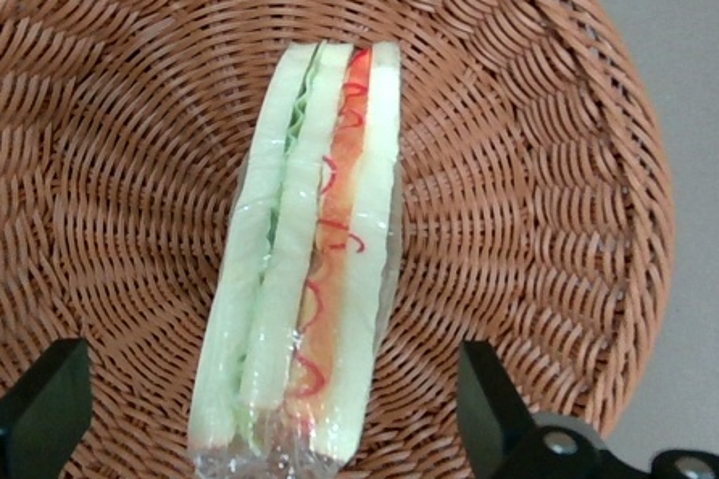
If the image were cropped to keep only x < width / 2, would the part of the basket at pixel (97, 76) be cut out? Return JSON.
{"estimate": "no"}
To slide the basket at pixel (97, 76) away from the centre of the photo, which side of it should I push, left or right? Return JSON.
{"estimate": "right"}
